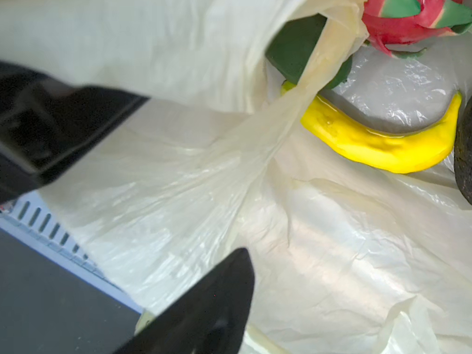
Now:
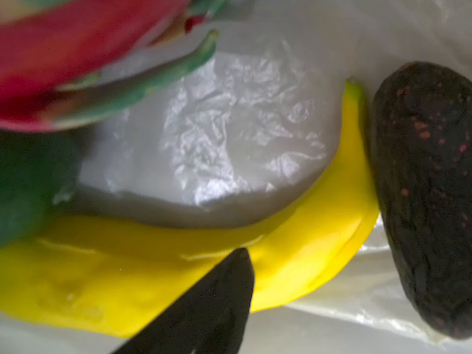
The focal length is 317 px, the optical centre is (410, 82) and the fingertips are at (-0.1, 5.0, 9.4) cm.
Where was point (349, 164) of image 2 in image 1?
[448, 123]
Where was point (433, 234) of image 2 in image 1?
out of view
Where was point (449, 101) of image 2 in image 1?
out of view
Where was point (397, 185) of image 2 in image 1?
out of view
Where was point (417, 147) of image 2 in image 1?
out of view
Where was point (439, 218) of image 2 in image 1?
out of view
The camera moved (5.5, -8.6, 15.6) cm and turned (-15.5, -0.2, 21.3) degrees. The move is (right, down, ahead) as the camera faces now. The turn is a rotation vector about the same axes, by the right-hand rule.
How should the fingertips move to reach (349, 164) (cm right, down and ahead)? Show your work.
In image 1: (448, 123)
Lens distortion: small
With the camera's turn undone = (448, 123) rotated by (15.5, 0.2, -21.3) degrees = (446, 22)
Shift in y = 22 - 164 = -142 px
Pixels from centre = 22 - 82 = -60 px
Depth = (focal length * move down - pixels from centre * move ahead) / shift = (317 * (-8.6) - (-60) * 15.6) / (-142) = (-2726.2 - (-936)) / (-142) = -1790.2 / (-142) = 12.6 cm
Right of the camera ≈ -2.4 cm
Down from the camera ≈ 3.1 cm
Offset = (right, down, depth) - fingertips = (-2.4, 3.1, 12.6) - (-0.1, 5.0, 9.4) = (-2.3, -1.9, 3.2) cm
Between the fingers? no
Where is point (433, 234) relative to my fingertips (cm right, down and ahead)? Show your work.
In image 1: out of view, so can't triangulate
Estimated depth ≈ 9.4 cm
Right of the camera ≈ 0.7 cm
Down from the camera ≈ 4.2 cm
Offset = (right, down, depth) - fingertips = (0.7, 4.2, 9.4) - (-0.1, 5.0, 9.4) = (0.8, -0.8, 0.0) cm
Between the fingers? yes
